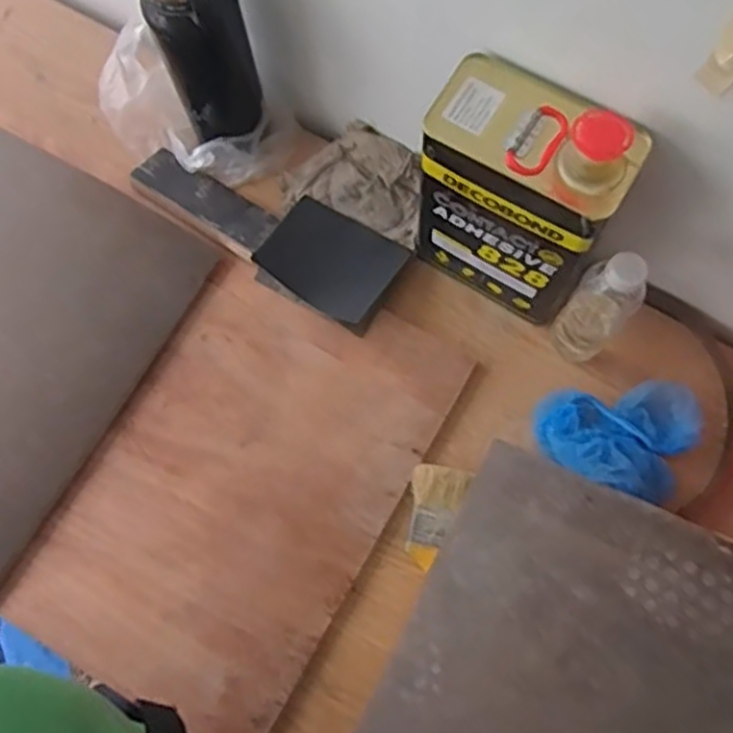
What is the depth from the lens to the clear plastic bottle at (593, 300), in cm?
69.2
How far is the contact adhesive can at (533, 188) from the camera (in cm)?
67.8
